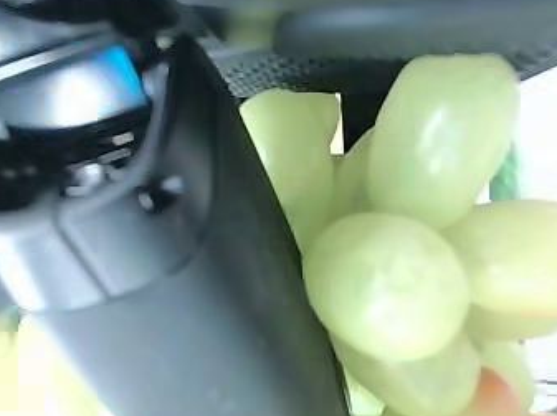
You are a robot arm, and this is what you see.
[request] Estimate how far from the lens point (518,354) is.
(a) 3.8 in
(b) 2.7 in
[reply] a
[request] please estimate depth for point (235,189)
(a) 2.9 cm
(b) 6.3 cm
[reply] b
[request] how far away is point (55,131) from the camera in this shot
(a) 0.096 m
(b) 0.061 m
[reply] b
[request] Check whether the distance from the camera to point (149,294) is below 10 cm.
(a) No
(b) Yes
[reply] b
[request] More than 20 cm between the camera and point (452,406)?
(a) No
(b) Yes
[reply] a
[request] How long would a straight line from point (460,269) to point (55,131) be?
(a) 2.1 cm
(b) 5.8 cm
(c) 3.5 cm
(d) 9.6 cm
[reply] b
